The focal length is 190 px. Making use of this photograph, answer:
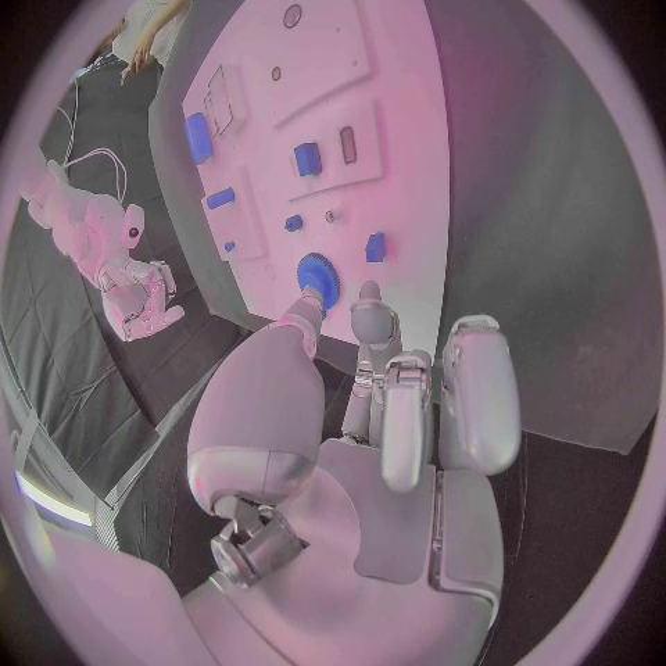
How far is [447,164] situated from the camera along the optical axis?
0.323ft

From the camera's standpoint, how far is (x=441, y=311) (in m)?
0.17

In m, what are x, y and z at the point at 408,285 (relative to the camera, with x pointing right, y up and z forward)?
(0.070, 0.039, 0.168)

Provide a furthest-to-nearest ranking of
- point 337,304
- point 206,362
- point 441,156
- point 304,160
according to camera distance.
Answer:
1. point 206,362
2. point 337,304
3. point 304,160
4. point 441,156

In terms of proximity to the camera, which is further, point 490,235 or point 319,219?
point 319,219

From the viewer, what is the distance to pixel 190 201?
0.33 meters

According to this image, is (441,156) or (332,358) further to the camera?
(332,358)

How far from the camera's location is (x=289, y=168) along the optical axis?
0.529 ft

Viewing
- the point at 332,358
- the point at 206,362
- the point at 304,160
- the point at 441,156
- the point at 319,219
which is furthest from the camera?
the point at 206,362

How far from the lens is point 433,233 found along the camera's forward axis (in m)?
0.13

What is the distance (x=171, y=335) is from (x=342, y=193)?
1.25 meters

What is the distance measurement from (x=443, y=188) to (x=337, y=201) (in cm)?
9.6

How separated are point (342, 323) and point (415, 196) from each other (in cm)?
15.4

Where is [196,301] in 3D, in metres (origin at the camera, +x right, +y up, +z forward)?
(-0.904, 0.180, 1.020)

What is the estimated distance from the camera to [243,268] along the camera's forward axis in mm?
324

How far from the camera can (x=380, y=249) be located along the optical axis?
154 millimetres

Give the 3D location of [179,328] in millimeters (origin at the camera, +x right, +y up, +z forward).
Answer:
(-975, 41, 940)

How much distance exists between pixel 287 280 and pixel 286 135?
0.523 feet

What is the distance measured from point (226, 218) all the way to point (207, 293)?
397 millimetres

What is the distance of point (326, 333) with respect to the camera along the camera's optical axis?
27.4cm

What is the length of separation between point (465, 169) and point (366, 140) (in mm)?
76

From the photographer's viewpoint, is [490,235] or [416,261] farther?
[416,261]

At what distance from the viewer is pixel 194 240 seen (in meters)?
0.41
